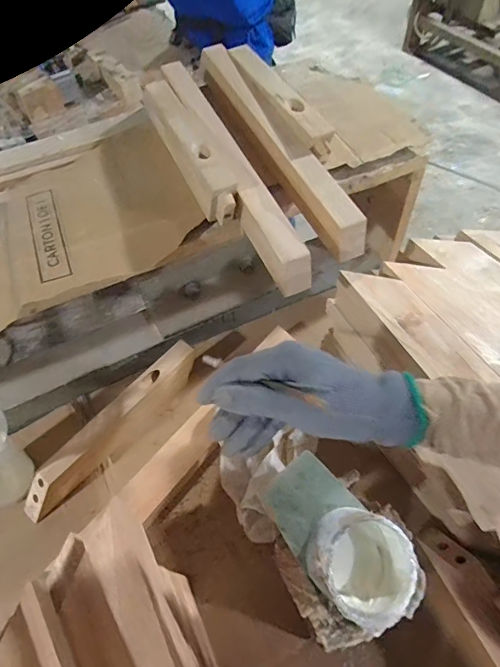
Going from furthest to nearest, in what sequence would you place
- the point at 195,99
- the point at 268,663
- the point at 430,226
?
1. the point at 430,226
2. the point at 195,99
3. the point at 268,663

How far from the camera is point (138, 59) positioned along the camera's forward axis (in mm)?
1156

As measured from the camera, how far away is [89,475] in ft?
1.99

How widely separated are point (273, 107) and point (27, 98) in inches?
30.93

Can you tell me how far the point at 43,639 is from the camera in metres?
0.34

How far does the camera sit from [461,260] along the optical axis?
0.51 metres

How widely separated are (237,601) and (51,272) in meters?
0.45

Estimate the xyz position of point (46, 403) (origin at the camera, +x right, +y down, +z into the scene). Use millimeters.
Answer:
(-302, 105, 649)

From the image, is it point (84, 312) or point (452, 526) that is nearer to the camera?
point (452, 526)

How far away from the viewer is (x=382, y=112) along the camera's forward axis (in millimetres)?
625

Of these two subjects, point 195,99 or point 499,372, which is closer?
point 499,372

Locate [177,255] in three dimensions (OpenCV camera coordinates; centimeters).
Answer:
(-8.2, -8.9, 49.9)

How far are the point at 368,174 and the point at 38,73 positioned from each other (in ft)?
2.94

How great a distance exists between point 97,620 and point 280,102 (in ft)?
1.89

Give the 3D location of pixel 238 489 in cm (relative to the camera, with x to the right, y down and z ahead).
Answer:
(-1.5, 20.6, 58.0)

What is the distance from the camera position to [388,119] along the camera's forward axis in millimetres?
610

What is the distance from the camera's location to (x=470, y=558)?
0.49 m

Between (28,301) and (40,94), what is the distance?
2.746ft

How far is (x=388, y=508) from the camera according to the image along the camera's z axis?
43.6cm

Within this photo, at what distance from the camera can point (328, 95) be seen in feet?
2.16

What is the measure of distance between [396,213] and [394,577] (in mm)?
504

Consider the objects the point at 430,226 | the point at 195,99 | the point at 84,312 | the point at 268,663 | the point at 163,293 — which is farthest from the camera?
the point at 430,226

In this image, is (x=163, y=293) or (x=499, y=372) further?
(x=163, y=293)
